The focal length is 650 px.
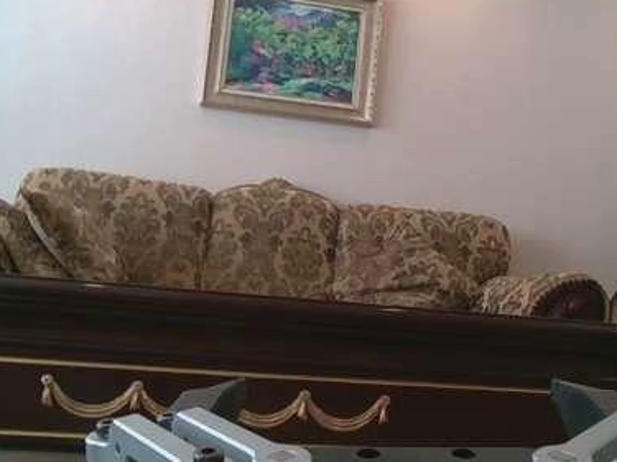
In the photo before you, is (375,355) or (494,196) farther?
(494,196)

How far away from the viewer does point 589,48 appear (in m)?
3.178

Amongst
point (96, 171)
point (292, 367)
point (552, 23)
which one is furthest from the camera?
point (552, 23)

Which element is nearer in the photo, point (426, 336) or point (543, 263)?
point (426, 336)

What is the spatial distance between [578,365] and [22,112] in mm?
2717

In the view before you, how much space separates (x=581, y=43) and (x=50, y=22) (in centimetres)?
254.2

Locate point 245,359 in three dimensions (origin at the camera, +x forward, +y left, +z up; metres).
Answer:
(0.861, 0.081, -0.170)

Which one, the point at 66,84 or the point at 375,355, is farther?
the point at 66,84

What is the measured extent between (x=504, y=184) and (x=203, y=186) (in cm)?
142.1

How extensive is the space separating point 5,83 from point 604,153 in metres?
2.818

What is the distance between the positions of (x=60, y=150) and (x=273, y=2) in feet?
3.871

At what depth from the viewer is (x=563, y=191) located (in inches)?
120.91

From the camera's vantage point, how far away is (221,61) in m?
3.027

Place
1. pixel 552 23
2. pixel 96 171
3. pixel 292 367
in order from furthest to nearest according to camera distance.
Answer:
pixel 552 23
pixel 96 171
pixel 292 367

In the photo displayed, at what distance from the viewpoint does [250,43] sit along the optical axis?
9.984ft

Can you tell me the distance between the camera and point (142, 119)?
2978 mm

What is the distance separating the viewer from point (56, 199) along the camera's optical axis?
2.138 metres

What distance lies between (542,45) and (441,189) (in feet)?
3.040

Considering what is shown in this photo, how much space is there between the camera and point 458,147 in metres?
3.064

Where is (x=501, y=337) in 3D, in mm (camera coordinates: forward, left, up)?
(869, -267, -148)

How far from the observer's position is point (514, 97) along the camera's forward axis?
3114 mm

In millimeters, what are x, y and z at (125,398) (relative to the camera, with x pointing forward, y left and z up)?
(849, 233, -217)

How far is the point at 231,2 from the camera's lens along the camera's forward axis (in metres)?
3.055
